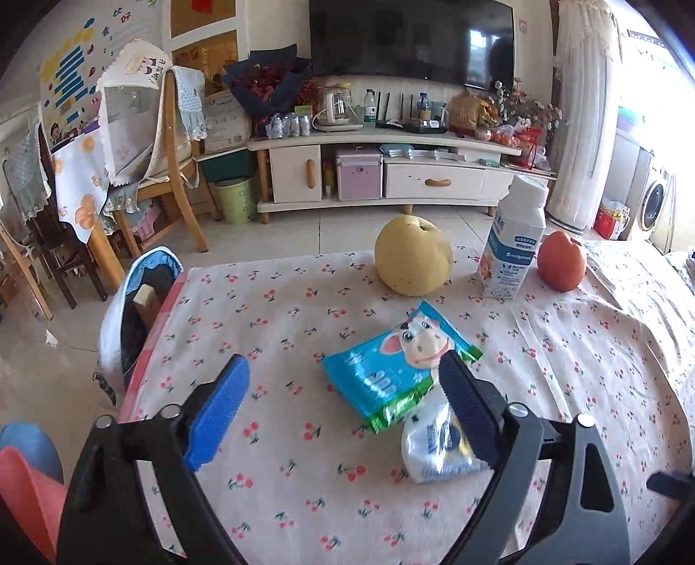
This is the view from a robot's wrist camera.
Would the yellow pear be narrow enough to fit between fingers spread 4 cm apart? no
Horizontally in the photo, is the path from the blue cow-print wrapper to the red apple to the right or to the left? right
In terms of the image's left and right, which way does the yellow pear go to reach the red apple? right
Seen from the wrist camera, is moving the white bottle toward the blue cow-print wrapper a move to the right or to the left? left
